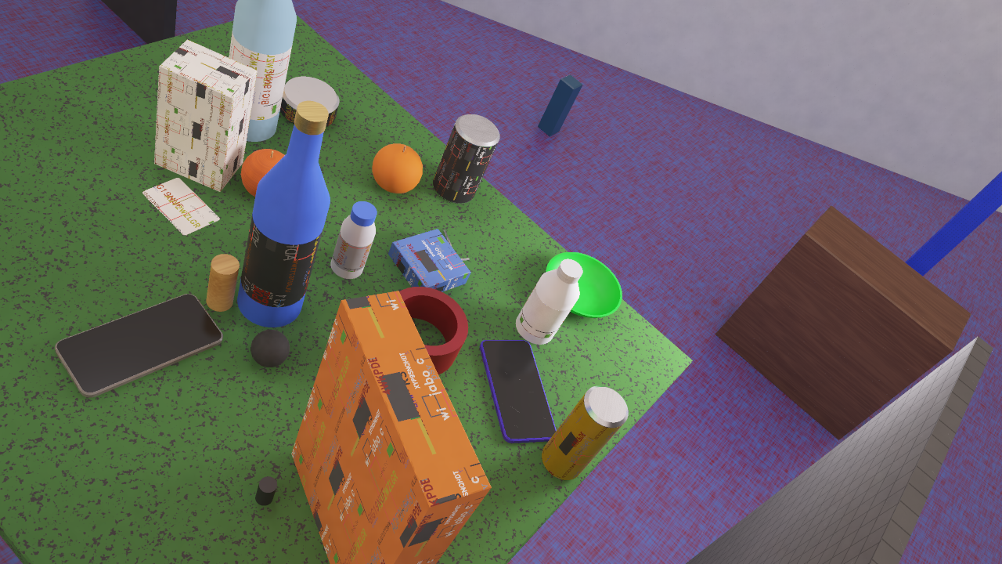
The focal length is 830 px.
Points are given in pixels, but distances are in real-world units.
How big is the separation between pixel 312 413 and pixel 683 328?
6.473 feet

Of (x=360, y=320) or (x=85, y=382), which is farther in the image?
(x=85, y=382)

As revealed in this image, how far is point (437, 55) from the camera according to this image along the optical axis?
312.2 cm

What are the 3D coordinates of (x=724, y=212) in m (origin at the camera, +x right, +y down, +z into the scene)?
(0.838, -0.260, 3.108)

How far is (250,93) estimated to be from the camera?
3.399 feet

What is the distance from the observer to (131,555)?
77.2 cm

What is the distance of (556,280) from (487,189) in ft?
0.938

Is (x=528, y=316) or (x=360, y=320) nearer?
(x=360, y=320)

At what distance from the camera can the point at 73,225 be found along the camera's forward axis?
979mm

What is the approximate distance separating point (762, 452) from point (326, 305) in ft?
5.754

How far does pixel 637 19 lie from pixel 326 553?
293.9 cm

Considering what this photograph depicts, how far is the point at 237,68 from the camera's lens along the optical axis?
3.317 ft

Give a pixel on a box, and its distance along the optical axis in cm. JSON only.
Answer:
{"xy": [384, 443], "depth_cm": 66.1}

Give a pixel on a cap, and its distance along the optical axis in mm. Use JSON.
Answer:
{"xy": [265, 490], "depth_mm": 824}

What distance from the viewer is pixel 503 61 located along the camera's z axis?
10.659 ft

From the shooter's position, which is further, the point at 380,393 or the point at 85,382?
the point at 85,382

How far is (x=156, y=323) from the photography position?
92.5cm

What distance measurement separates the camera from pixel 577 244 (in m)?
2.710

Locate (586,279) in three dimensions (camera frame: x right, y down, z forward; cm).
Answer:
(12.5, -0.4, 121.3)
